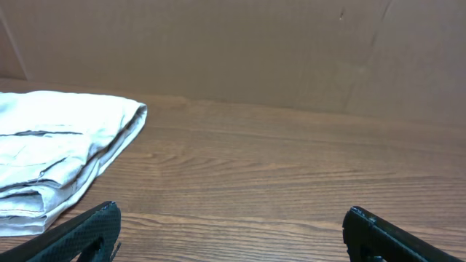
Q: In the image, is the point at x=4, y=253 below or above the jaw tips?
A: below
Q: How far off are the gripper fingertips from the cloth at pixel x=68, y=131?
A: ~0.343 m
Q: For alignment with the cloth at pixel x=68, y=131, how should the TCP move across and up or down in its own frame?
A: 0.239 m left, then 0.076 m down
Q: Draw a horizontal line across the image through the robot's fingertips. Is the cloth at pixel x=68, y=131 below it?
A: no
